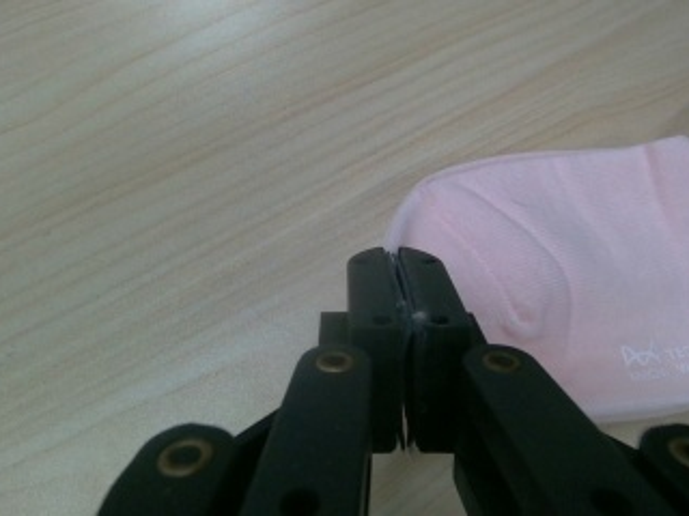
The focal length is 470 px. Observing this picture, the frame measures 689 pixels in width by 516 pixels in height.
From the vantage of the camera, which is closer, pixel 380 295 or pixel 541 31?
pixel 380 295

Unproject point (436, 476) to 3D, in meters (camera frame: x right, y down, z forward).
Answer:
(0.023, 0.055, 0.117)

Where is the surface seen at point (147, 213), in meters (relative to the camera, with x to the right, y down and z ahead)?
(-0.059, -0.013, 0.138)

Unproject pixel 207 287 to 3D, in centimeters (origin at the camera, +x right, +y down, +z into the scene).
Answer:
(-3.9, 0.8, 13.1)

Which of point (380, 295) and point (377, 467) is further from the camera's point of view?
point (377, 467)

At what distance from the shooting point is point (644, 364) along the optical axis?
11.1 centimetres

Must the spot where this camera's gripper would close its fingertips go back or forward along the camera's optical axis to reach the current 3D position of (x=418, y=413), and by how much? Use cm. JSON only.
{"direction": "back", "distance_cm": 3.3}

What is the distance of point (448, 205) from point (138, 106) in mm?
104

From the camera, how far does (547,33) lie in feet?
0.576

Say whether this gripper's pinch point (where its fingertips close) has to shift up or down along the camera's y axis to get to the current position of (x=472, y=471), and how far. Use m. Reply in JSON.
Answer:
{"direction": "down", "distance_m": 0.026}

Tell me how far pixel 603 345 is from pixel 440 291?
0.055 m

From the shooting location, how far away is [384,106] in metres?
0.158

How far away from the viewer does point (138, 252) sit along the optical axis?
0.438 ft

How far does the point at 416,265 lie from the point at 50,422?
9.9 centimetres

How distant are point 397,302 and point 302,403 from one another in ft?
0.103

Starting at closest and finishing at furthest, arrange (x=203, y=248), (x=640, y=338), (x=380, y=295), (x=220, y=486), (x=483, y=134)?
(x=220, y=486), (x=380, y=295), (x=640, y=338), (x=203, y=248), (x=483, y=134)

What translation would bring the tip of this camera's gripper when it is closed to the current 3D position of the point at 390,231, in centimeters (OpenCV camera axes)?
(0.3, -1.4, 2.2)

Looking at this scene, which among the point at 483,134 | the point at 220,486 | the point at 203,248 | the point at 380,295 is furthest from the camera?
the point at 483,134

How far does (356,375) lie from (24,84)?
15.3 centimetres

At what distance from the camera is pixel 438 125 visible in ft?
0.514

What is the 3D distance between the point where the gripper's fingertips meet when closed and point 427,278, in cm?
2.1

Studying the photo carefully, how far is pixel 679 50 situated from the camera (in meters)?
0.177

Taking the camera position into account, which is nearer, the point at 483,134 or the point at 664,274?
the point at 664,274

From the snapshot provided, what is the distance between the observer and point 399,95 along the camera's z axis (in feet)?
0.525

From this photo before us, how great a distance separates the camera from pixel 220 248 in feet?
0.445

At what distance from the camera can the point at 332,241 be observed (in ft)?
0.456

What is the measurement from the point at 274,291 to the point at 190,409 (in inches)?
1.49
